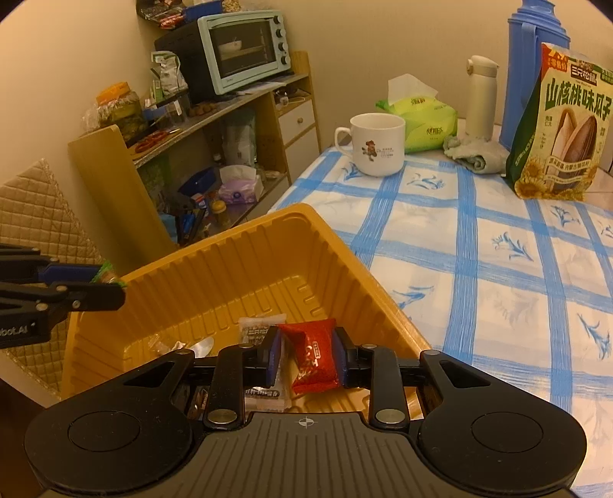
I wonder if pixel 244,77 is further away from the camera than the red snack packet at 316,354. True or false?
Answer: True.
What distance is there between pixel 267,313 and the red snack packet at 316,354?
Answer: Around 87 mm.
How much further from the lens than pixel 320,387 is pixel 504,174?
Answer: Around 192 mm.
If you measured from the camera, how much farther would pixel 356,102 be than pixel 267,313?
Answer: Around 801 mm.
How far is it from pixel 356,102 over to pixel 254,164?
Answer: Around 523 mm.
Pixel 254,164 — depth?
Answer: Around 1026 mm.
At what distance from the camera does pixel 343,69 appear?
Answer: Around 981 mm.
